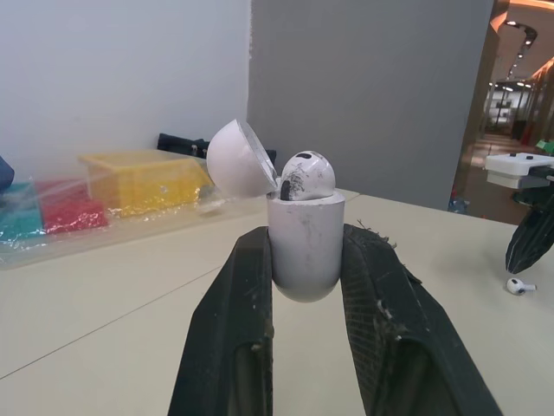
<question>Can you measure pixel (162, 217) to pixel (318, 177), in inches? Answer in a sentence.</question>
<answer>That's roughly 17.6 in.</answer>
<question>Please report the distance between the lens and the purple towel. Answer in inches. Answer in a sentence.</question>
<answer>The camera can't see the purple towel from here.</answer>
<question>distance camera pixel (184, 284)
Answer in inches. Answer in a sentence.</question>
<answer>That's 13.2 in.</answer>
<question>Do you see a white plastic earbud case anywhere?</question>
<answer>Yes.</answer>
